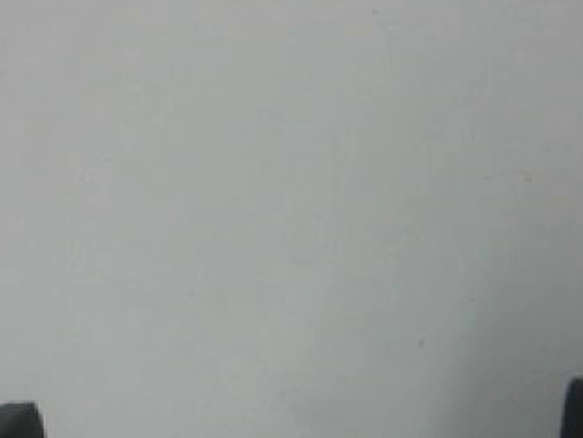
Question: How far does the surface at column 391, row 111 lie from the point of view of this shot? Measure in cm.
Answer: 29.7

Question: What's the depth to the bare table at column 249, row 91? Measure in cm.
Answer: 30.6

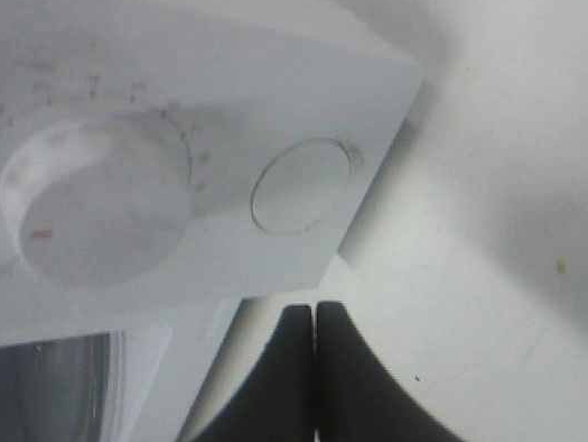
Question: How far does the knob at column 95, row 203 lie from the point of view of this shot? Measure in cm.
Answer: 11.5

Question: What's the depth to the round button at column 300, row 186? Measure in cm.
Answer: 16.4

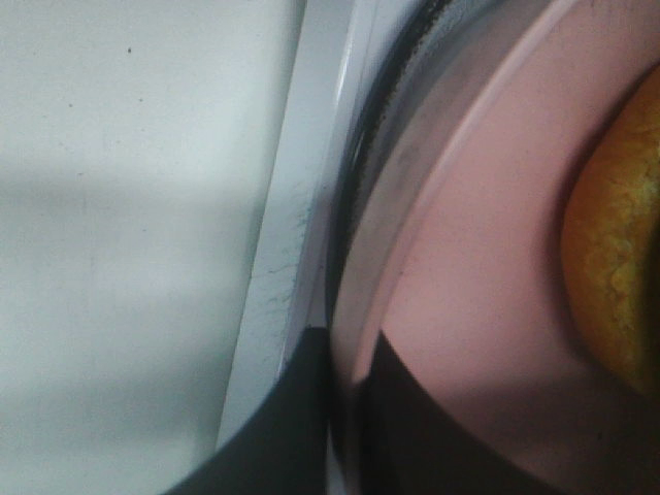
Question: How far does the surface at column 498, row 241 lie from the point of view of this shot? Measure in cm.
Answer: 12.7

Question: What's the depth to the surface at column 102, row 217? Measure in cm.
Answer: 16.5

